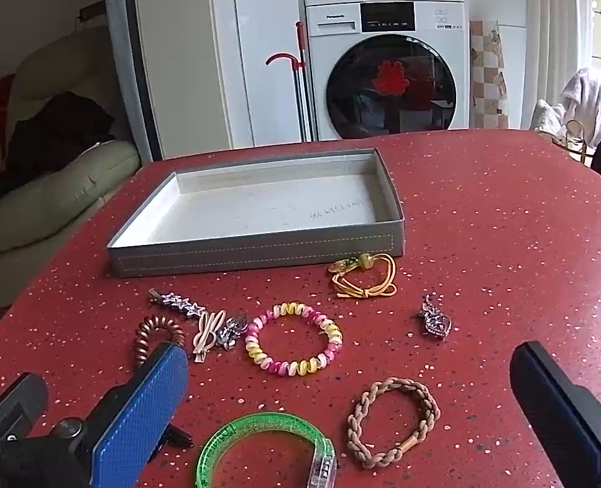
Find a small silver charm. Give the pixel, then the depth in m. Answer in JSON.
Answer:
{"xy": [435, 319], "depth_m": 0.253}

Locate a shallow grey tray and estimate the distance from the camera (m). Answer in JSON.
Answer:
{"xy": [258, 248], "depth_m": 0.338}

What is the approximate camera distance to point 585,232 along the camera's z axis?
12.50 inches

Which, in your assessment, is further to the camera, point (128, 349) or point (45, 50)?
point (45, 50)

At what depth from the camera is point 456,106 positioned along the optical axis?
1317mm

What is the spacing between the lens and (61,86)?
1365 mm

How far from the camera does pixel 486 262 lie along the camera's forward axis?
30.9 cm

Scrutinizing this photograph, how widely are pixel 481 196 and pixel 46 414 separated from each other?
492mm

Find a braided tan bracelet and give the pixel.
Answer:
(393, 422)

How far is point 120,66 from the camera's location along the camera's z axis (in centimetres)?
110.3

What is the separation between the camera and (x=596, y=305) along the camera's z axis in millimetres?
232

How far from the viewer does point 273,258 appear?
343 mm

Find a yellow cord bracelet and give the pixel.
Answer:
(365, 276)

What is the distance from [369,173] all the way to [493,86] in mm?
1169

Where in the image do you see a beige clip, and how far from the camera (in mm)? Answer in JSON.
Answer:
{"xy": [209, 332], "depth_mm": 283}

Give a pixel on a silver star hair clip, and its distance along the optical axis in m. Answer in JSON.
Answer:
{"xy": [178, 301], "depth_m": 0.309}

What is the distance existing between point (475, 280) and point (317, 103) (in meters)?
1.22

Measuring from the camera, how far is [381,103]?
1348 mm

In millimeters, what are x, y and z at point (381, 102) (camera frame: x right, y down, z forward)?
(297, -533, 1345)

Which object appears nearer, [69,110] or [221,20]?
[221,20]

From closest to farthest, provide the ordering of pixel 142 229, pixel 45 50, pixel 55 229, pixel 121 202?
1. pixel 142 229
2. pixel 121 202
3. pixel 55 229
4. pixel 45 50

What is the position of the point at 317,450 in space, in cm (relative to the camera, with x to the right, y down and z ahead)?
(0.6, 10.5, 17.5)

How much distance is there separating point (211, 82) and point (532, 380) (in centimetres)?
120.1
